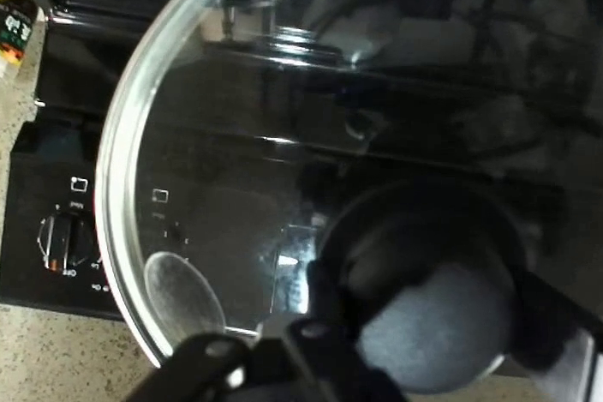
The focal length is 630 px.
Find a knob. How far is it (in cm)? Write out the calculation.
Location: (66, 234)
Edges: (66, 212), (66, 274)
Size in pixels = 274 − 212 = 62 px
True size ≈ 5.9 cm
Depth = focal length × true size ÷ size in pixels = 630 × 5.9 ÷ 62 = 60.0 cm
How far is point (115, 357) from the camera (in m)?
0.701
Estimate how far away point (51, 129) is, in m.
0.613
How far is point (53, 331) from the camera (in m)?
0.703
